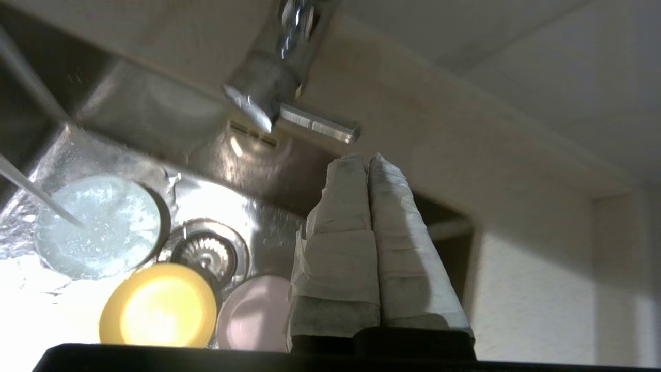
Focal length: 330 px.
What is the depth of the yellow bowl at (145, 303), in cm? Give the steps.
Physical size ≈ 12.4 cm
Opposite edges: (106, 302), (215, 307)
Size in pixels = √((215 − 106)² + (307 − 302)²) = 109 px
Depth = focal length × physical size ÷ size in pixels = 330 × 12.4 ÷ 109 = 37.5 cm
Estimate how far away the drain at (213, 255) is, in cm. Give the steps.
Physical size ≈ 11.6 cm
Opposite edges: (172, 232), (246, 274)
Size in pixels = √((246 − 172)² + (274 − 232)²) = 85 px
Depth = focal length × physical size ÷ size in pixels = 330 × 11.6 ÷ 85 = 45.0 cm
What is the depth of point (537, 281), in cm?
36.4
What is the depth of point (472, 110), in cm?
35.8
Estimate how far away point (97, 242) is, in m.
0.399
